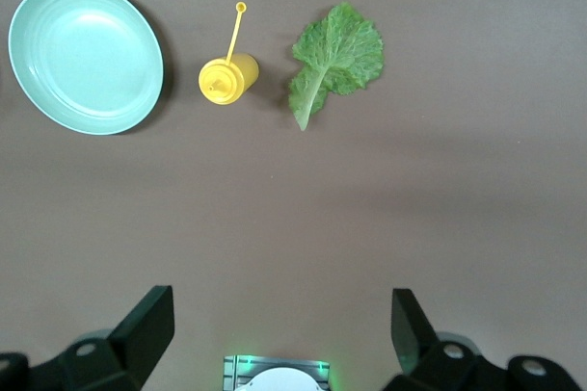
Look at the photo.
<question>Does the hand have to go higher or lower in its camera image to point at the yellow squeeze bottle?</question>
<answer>Up.</answer>
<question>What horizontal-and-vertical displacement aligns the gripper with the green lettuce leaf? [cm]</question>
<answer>5.3 cm to the right, 17.1 cm up.</answer>
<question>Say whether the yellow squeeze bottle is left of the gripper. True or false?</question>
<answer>True.</answer>
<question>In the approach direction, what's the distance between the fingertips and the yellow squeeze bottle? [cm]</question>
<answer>23.0 cm.</answer>
